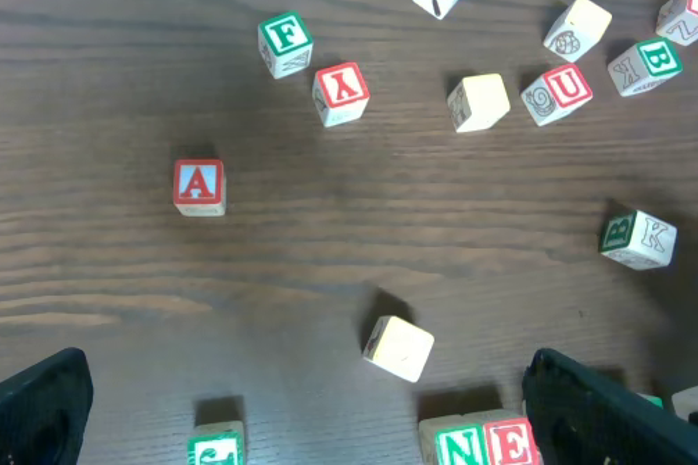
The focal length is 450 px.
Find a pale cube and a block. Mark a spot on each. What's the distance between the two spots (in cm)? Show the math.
Pale cube: pixel (478, 102), depth ~ 31.6 cm
Block: pixel (580, 27), depth ~ 34.1 cm
Difference in the image plane ~ 10.9 cm
Depth difference = 34.1 - 31.6 = 2.5 cm
Straight-line distance = sqrt(difference in the image plane**2 + depth difference**2) = sqrt(10.9**2 + 2.5**2) = 11.2 cm
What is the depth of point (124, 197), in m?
0.31
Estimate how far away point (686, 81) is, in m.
0.37
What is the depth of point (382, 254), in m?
0.32
